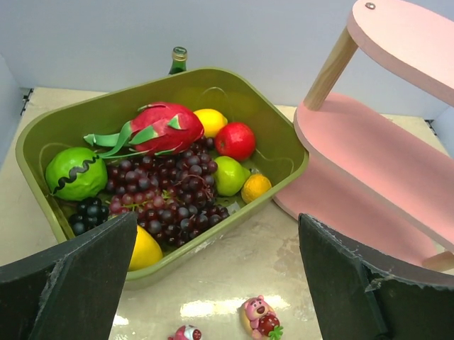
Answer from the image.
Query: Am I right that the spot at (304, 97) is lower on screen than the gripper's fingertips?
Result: No.
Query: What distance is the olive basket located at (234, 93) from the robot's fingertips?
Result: Distance is 43.8 cm.
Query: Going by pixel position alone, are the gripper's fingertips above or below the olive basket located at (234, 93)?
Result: The gripper's fingertips appear below the olive basket located at (234, 93) in the shot.
